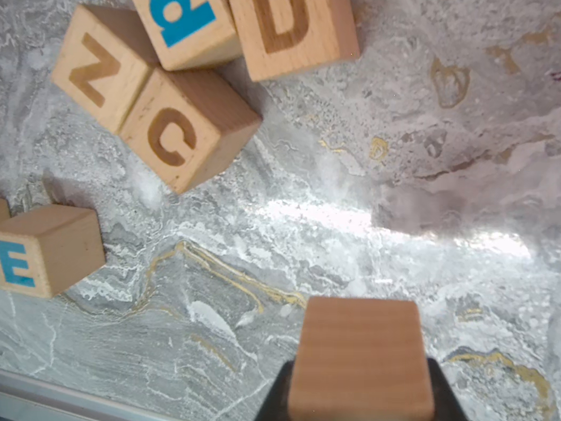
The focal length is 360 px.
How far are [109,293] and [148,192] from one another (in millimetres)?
67

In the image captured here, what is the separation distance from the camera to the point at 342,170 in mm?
141

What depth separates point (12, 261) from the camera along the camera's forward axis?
188 mm

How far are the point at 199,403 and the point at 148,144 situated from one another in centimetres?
15.1

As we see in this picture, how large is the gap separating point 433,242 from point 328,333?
0.071 meters

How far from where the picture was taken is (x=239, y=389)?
0.207 m

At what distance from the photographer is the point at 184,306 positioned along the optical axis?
0.658ft

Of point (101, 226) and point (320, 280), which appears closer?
point (320, 280)

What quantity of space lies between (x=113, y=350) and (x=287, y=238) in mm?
134

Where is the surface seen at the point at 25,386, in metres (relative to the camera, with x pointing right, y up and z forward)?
(-0.159, -0.104, 0.280)

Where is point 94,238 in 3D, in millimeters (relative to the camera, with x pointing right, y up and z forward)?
(-89, -12, 201)

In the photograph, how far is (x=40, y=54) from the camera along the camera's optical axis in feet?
0.587

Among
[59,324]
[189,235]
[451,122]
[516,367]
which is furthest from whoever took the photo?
[59,324]

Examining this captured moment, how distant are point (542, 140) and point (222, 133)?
11.0 centimetres

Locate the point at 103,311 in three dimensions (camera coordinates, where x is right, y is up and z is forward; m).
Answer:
(-0.093, -0.050, 0.225)

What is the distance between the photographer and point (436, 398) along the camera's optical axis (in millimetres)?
75

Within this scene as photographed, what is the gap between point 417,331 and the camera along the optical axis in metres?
0.084

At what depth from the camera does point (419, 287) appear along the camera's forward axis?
0.145 m

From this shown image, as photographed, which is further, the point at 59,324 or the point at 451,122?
the point at 59,324

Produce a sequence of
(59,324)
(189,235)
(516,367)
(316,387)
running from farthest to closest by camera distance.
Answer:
1. (59,324)
2. (189,235)
3. (516,367)
4. (316,387)

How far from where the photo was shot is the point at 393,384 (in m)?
0.075

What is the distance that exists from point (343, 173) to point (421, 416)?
88mm

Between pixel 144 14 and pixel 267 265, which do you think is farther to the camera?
pixel 267 265
